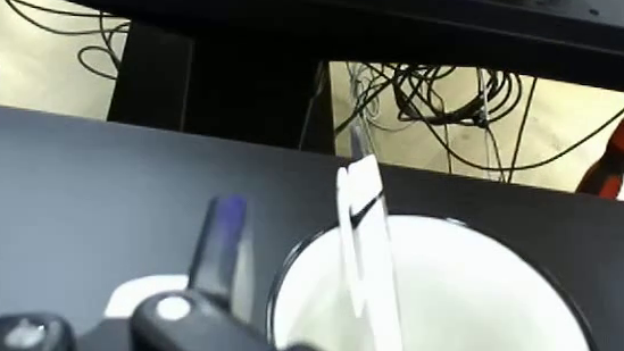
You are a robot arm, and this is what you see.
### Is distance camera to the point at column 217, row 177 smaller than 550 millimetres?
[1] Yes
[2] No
1

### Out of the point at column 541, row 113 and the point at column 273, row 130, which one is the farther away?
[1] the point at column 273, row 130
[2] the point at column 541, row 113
2

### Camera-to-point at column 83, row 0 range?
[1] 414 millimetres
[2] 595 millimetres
1

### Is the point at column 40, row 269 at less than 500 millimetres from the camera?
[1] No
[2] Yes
2

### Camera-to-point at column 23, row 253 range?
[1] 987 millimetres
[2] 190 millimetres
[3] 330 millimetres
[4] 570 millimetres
3

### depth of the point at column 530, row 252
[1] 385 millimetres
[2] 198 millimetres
1

